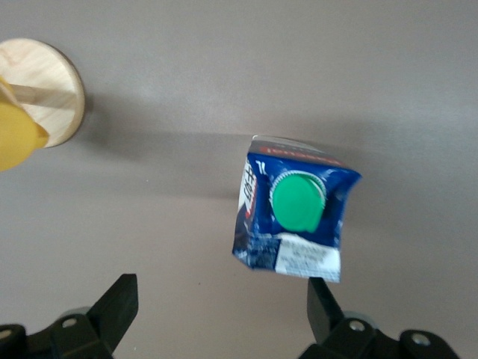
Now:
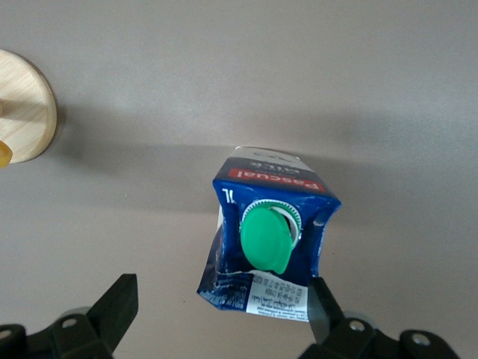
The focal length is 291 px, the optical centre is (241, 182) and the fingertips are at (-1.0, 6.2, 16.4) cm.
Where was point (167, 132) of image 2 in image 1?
[189, 120]
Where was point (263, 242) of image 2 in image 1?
[294, 206]
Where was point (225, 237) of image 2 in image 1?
[258, 203]
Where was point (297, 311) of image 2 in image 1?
[322, 272]
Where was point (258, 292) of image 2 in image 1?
[286, 254]
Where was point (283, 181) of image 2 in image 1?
[308, 157]
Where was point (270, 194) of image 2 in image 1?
[298, 167]
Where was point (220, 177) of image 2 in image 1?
[253, 151]
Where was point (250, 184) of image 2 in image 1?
[280, 157]
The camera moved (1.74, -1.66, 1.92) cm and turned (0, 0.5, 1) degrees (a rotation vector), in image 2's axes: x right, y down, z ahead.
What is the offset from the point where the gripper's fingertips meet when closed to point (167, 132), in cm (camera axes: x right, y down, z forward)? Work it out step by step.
Match in image 1: (189, 120)
Lens distortion: small
With the camera's turn undone = (189, 120) rotated by (0, -0.5, -1) degrees = (185, 121)
Shift in x = 185 - 167 = 18 px
Pixels from centre = 185 - 241 = -56 px
Depth = (focal length * move right - pixels from centre * move ahead) / shift = (291 * 1.74 - (-56) * 1.92) / 18 = (506.34 - (-107.52)) / 18 = 613.86 / 18 = 34.1 cm
Right of the camera = (x - centre x) * depth / focal length = (167 - 241) * 34.1 / 291 = -8.7 cm
Down from the camera = (y - centre y) * depth / focal length = (132 - 182) * 34.1 / 291 = -5.9 cm
Offset = (right, down, depth) - fingertips = (-8.7, -5.9, 34.1) - (-1.0, 6.2, 16.4) = (-7.7, -12.1, 17.7) cm
Would the fingertips close on that exact spot? no
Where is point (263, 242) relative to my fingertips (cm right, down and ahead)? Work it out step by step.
Match in image 1: (294, 206)
Lens distortion: small
With the camera's turn undone = (294, 206) rotated by (0, -0.5, -1) degrees = (292, 205)
Shift in y = 205 - 242 = -37 px
Pixels from centre = 205 - 182 = 23 px
Depth = (focal length * move down - pixels from centre * move ahead) / shift = (291 * (-1.66) - 23 * 1.92) / (-37) = (-483.06 - 44.16) / (-37) = -527.22 / (-37) = 14.2 cm
Right of the camera = (x - centre x) * depth / focal length = (263 - 241) * 14.2 / 291 = 1.1 cm
Down from the camera = (y - centre y) * depth / focal length = (242 - 182) * 14.2 / 291 = 2.9 cm
Offset = (right, down, depth) - fingertips = (1.1, 2.9, 14.2) - (-1.0, 6.2, 16.4) = (2.1, -3.3, -2.2) cm
Would the fingertips close on that exact spot? no
